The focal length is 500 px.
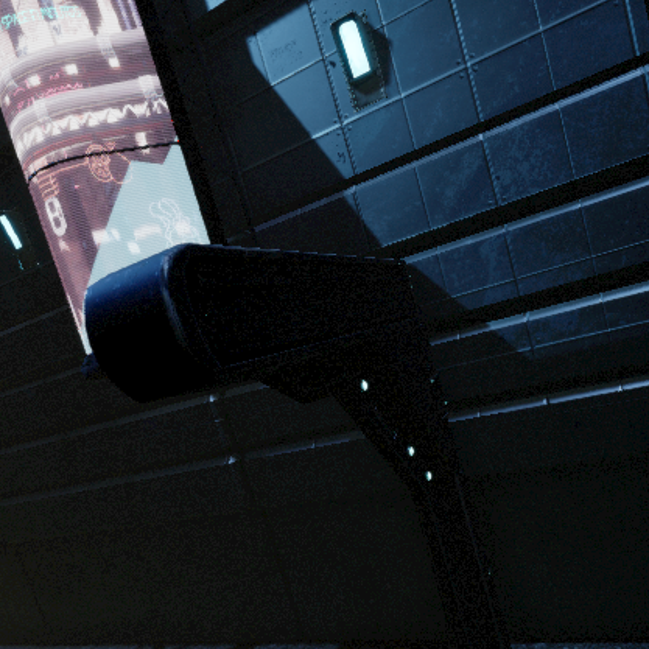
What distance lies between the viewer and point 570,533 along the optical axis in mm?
5178

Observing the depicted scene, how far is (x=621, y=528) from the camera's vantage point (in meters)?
4.91

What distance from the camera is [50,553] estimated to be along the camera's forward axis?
9.65 m

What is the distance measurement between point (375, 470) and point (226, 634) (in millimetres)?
4307

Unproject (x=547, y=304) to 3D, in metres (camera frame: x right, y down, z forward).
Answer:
(2.41, -0.21, 5.15)

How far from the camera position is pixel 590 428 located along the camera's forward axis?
15.8 feet

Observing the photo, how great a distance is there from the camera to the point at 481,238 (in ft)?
17.2

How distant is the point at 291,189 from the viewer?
649 cm

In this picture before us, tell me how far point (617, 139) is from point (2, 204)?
29.3ft

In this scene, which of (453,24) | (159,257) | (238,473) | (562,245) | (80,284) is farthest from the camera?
(80,284)

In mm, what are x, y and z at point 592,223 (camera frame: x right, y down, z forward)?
(2627, -978, 4703)

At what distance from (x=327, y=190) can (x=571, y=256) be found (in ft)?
9.94

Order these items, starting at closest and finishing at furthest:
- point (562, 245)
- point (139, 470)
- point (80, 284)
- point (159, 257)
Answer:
point (159, 257)
point (562, 245)
point (80, 284)
point (139, 470)

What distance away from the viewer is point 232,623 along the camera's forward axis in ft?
25.5

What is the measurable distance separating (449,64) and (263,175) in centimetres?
253

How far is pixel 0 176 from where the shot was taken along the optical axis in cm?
892

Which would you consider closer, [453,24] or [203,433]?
[453,24]

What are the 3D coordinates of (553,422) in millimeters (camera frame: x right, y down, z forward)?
(2473, 1060, 4996)

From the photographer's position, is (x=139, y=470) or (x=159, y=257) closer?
(x=159, y=257)

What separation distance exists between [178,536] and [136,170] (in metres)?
5.53

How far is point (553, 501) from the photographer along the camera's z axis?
5248 millimetres

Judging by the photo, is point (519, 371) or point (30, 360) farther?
point (30, 360)

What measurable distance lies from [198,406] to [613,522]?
559 centimetres
